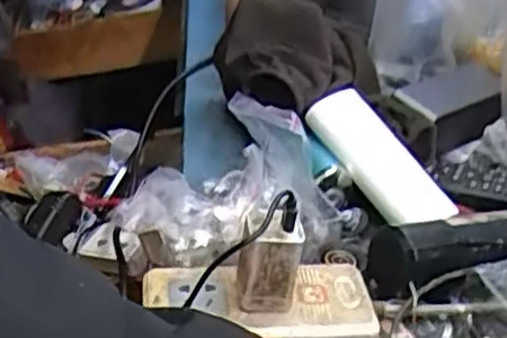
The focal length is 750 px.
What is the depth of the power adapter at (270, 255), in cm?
47.3
